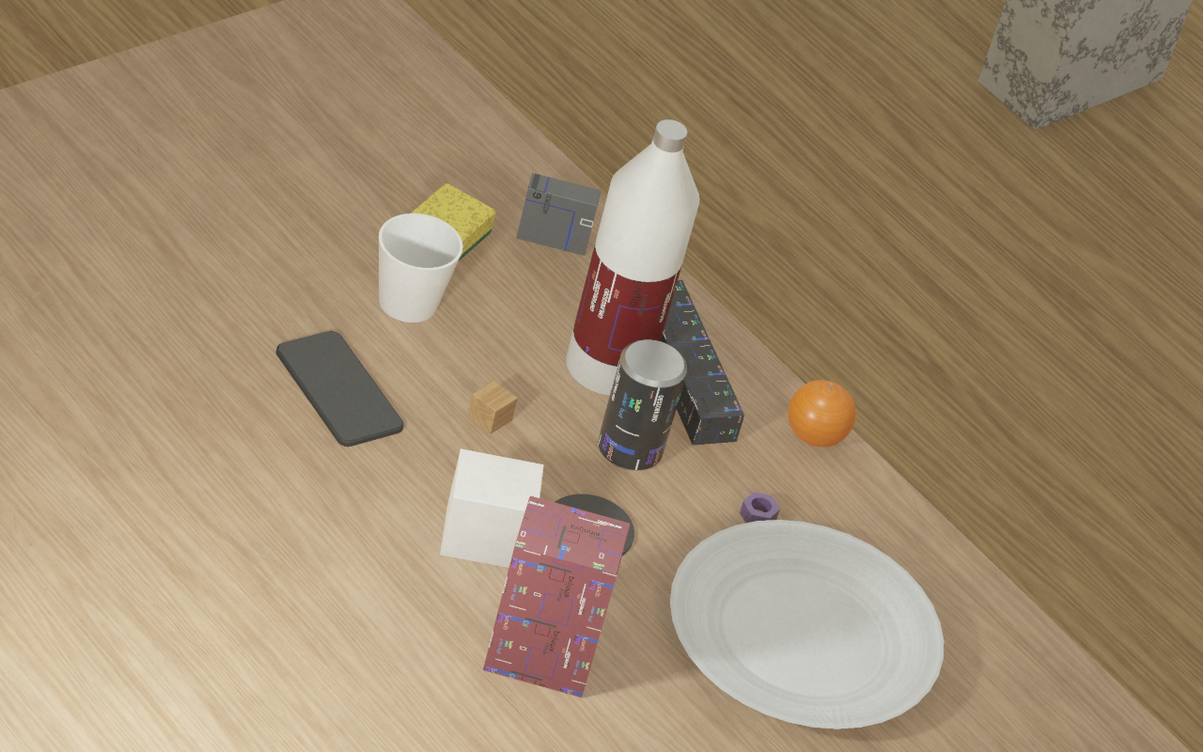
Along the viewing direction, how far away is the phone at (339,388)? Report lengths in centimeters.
337 cm.

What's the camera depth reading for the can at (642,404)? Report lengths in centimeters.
332 cm.

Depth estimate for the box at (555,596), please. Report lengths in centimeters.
307 cm.

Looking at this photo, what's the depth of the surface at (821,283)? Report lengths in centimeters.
506 cm.

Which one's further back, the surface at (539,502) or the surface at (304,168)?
The surface at (304,168).

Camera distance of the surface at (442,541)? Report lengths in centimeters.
325 cm.

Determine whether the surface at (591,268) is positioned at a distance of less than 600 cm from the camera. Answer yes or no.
Yes.

